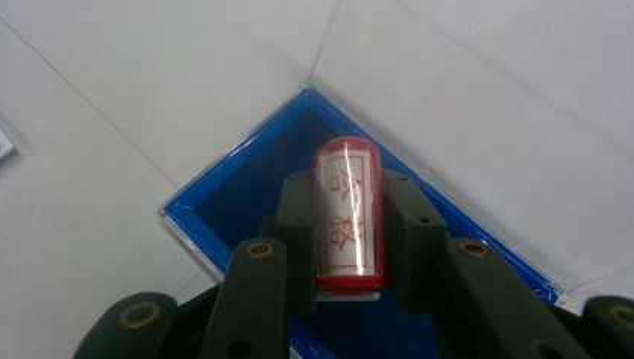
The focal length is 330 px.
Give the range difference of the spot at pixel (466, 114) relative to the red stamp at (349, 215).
8.1 cm
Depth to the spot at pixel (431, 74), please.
18.0 cm
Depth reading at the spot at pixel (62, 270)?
13.1 cm
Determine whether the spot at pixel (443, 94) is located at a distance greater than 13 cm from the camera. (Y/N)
Y
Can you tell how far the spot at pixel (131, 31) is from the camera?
17.7 cm
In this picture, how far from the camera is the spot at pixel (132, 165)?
14.9 cm
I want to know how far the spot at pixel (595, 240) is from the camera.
15.3 cm
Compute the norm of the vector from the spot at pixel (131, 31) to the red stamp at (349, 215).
16.6 cm
